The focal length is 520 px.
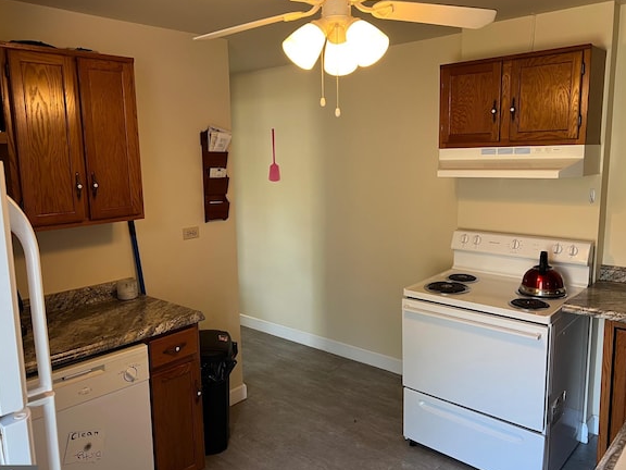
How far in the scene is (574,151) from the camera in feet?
8.62

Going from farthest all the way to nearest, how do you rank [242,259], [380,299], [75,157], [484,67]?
[242,259] → [380,299] → [484,67] → [75,157]

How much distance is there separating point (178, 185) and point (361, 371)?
6.79 feet

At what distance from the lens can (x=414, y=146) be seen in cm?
369

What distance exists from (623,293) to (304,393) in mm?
2137

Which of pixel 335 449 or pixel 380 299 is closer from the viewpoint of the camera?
pixel 335 449

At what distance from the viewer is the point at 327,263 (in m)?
4.40

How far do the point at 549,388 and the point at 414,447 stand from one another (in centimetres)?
91

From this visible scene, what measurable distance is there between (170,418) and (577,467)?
220 cm

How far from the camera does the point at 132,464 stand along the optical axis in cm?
235

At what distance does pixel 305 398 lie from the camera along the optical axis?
368cm

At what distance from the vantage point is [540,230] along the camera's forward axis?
3.10 meters

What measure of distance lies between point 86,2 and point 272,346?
3145 millimetres

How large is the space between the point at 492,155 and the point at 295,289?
238cm

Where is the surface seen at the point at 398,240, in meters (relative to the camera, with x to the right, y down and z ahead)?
(0.64, 0.04, 3.90)

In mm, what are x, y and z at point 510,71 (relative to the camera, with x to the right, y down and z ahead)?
(1044, -867, 2764)

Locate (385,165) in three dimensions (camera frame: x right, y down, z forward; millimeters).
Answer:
(538, -515, 3876)

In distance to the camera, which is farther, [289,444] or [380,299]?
[380,299]

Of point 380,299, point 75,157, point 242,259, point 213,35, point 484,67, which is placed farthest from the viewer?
point 242,259

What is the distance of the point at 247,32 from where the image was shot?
3097 millimetres

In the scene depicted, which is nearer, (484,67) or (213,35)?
(213,35)

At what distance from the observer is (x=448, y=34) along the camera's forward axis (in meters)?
3.37

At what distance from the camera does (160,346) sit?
2421 mm
